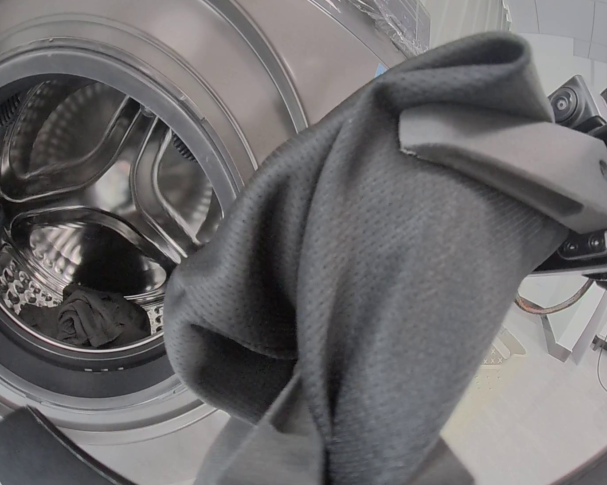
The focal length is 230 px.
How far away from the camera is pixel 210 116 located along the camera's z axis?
0.470ft

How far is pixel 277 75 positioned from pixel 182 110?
7.2 centimetres

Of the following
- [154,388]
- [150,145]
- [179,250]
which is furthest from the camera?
[179,250]

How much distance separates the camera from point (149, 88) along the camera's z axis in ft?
0.37

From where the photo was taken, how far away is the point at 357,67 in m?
0.17

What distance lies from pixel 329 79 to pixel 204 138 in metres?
0.11

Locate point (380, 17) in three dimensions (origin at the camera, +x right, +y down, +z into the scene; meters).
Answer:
(0.062, -0.206, 0.145)

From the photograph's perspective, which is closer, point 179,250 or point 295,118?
point 295,118

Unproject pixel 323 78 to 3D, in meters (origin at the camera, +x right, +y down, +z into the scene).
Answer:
(0.012, -0.133, 0.160)

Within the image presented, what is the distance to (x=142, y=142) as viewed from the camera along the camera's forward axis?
0.33 meters

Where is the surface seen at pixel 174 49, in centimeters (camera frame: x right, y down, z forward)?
(-8.8, -12.0, 11.1)

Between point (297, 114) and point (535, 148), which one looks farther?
point (297, 114)

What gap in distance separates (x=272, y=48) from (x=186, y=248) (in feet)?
1.40

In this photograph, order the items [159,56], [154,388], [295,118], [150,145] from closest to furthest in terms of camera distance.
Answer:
[159,56]
[295,118]
[154,388]
[150,145]

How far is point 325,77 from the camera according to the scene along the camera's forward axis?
0.16 metres

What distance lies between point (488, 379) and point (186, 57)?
72.5cm

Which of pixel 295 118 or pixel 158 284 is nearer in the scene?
pixel 295 118

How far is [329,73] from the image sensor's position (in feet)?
0.52

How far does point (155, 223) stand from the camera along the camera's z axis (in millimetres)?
400

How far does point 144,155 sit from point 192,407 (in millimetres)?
378

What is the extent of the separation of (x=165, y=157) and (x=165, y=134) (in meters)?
0.04

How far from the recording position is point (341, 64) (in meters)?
0.16

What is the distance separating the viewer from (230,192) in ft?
0.56
